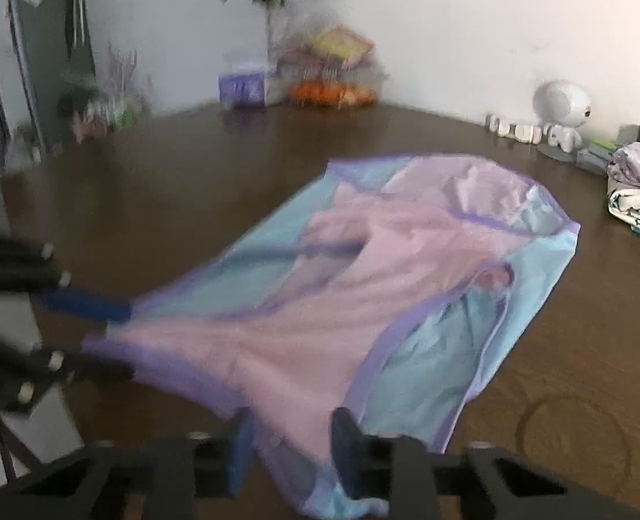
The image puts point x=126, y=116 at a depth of 198.7 centimeters.
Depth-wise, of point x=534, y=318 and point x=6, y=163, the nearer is point x=534, y=318.
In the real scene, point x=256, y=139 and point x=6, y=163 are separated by 394.3 centimeters, point to point.
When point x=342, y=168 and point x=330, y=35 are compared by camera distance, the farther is point x=330, y=35.
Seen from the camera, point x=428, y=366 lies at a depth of 25.4 centimeters.
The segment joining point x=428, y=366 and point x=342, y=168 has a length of 31.9 centimeters.
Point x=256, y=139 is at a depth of 70.2 centimeters.
